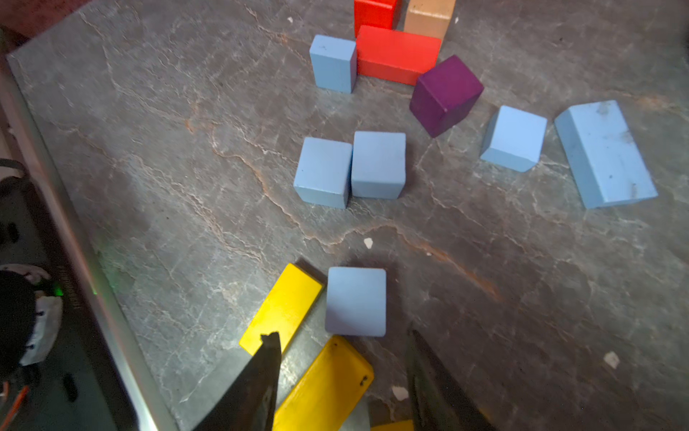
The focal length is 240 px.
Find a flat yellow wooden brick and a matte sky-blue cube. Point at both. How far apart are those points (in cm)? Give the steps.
Flat yellow wooden brick: at (324, 384), depth ≈ 12.5 cm
Matte sky-blue cube: at (356, 301), depth ≈ 12.0 cm
Offset in the image plane ≈ 4.5 cm
Depth offset = 12.5 − 12.0 = 0.5 cm
Straight-line distance = √(offset in the image plane² + depth offset²) = √(4.5² + 0.5²) = 4.5 cm
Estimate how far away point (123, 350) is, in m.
0.15
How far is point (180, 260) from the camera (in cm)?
16.2
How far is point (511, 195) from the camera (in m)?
0.16
